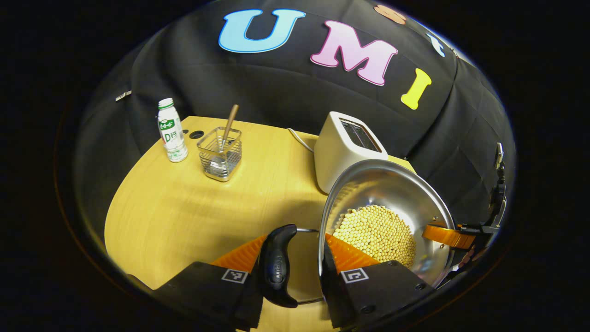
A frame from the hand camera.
What distance separates the white toaster at (344, 148) from the camera in m? Just the number.
Answer: 0.286
Tell me the distance from the viewpoint to the steel pot at (383, 189). Measure in m. Just the number.
Answer: 0.223
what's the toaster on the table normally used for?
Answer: It's used to toast slices of bread.
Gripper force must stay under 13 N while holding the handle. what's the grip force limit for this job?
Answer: Under 13 N
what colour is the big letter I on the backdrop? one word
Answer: Yellow
In this picture, how far from the camera is the spot at pixel (299, 205) in m? Just the number.
Answer: 0.342
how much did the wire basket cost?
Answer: I can't tell its price from the photo.
Find the depth of the spot at pixel (370, 153). Measure in m. Just the number.
Answer: 0.278
